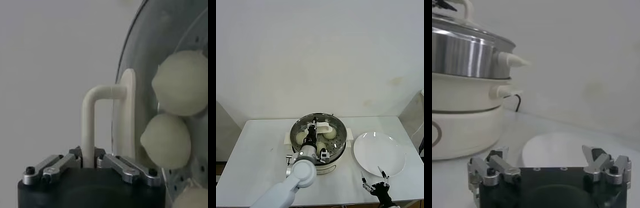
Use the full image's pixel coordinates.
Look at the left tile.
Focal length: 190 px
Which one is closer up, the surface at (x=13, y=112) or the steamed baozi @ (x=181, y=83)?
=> the steamed baozi @ (x=181, y=83)
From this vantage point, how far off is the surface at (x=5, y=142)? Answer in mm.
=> 433 mm
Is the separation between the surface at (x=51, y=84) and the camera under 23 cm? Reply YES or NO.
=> NO
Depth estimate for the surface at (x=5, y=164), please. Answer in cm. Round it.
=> 43 cm
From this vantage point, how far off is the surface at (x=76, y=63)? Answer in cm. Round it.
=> 47 cm
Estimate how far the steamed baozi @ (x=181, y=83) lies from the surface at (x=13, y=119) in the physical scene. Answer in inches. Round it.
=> 15 in
